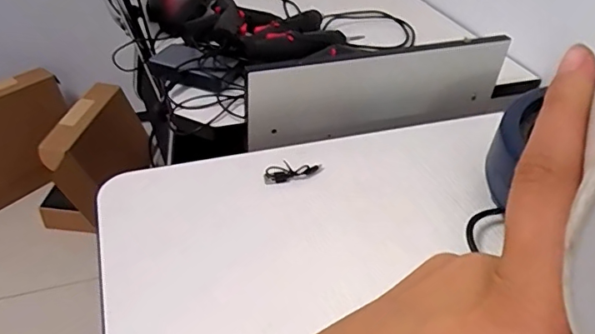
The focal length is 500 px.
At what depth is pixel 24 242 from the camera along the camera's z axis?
4.585 feet

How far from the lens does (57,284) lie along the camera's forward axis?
1.275m

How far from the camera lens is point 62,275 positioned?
4.306 ft

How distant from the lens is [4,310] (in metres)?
1.226

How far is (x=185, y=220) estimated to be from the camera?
0.586m

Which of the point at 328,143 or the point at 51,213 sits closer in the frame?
the point at 328,143

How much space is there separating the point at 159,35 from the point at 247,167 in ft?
1.176

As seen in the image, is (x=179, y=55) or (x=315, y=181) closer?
(x=315, y=181)

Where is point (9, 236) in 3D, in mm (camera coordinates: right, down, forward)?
(-837, 203, 1398)

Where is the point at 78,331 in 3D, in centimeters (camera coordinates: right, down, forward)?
(-56.8, 42.7, 126.6)

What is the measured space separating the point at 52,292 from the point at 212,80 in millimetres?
879

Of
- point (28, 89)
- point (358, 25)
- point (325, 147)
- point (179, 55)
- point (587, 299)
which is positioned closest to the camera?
point (587, 299)

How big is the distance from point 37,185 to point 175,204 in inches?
43.81

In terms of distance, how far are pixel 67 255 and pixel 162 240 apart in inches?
37.06

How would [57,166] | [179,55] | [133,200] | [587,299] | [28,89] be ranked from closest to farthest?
[587,299], [133,200], [179,55], [57,166], [28,89]

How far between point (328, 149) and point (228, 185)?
0.133 meters

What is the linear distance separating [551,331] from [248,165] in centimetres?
48.3

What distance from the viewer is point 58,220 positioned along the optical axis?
54.47 inches

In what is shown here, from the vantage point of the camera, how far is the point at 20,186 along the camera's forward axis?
1.466m

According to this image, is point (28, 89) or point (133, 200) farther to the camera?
point (28, 89)

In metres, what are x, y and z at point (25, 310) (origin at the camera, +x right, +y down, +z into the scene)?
(-0.697, 0.366, 1.240)

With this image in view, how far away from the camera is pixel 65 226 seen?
4.587 ft

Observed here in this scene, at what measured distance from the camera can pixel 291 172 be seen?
582 mm
